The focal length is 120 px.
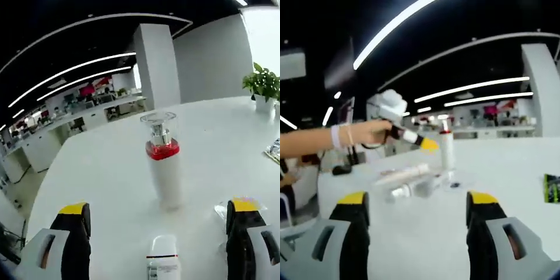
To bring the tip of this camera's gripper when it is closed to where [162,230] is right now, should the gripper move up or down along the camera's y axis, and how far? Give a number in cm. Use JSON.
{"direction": "down", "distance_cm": 8.9}

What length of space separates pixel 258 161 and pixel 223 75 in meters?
2.665

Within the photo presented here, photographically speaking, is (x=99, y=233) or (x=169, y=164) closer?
(x=169, y=164)

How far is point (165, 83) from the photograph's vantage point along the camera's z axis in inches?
109.63

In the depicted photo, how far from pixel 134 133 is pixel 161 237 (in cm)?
46.0

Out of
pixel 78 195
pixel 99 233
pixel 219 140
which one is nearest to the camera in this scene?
pixel 99 233

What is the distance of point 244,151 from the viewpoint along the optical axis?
27.3 centimetres

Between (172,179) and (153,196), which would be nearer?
(172,179)

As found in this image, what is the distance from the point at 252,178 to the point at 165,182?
0.224 meters

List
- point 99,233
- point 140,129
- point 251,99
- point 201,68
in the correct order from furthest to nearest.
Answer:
point 201,68, point 251,99, point 140,129, point 99,233

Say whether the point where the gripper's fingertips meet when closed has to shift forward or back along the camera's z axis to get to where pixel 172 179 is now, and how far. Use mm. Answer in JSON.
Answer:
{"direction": "forward", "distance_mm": 31}

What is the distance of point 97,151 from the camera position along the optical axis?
1.600ft

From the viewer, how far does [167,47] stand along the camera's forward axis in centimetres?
239.3

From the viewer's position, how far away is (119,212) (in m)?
0.211

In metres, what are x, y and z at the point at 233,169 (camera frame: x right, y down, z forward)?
(0.223, 0.069, 0.231)

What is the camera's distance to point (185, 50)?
2658mm

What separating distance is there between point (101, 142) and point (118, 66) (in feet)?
16.637

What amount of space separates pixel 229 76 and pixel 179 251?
284.3cm

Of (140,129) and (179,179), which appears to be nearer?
(179,179)

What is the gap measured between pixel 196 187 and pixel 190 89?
354.4 cm

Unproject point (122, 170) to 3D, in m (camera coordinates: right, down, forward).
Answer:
(-0.049, 0.084, 0.335)

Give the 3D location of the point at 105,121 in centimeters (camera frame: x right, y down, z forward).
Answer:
(-69.2, -37.7, 237.4)

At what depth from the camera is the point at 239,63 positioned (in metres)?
1.440

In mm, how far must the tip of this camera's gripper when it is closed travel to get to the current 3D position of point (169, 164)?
42

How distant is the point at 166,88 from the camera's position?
111.56 inches

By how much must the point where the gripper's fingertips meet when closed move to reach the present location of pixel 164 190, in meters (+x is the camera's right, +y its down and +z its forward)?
(0.021, 0.012, 0.039)

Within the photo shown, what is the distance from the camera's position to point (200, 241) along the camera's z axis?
0.122 metres
